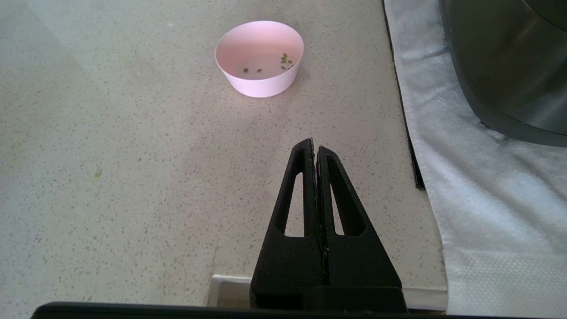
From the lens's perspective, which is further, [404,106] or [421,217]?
[404,106]

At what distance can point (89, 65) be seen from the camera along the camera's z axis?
0.470m

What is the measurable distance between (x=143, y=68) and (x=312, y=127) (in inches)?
11.44

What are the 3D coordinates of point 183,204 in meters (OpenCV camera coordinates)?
(-0.116, 0.053, 0.336)

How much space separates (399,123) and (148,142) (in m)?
0.336

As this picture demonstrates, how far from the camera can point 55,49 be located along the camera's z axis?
49.7 cm

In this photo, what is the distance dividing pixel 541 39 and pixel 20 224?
557 mm

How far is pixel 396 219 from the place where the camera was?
31.5 centimetres

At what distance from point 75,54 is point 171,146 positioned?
28.0 centimetres

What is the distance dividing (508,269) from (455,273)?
0.166ft

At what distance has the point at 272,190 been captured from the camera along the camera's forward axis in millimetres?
340

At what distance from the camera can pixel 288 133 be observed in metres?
0.383

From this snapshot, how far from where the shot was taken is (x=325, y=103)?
16.13 inches

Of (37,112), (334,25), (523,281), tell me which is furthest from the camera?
(334,25)

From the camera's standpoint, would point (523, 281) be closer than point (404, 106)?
Yes

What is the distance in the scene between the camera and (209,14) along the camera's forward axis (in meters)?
0.534

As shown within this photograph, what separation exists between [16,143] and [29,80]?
127 mm

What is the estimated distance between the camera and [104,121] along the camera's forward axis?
407 millimetres

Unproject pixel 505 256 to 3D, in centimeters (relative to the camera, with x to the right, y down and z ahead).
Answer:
(22.3, 9.7, 28.5)

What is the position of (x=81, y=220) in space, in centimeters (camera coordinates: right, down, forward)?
(-23.4, 7.1, 33.3)

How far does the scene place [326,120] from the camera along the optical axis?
393mm

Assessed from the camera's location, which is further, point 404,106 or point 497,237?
point 404,106

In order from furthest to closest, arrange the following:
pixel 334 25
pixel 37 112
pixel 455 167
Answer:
1. pixel 334 25
2. pixel 37 112
3. pixel 455 167
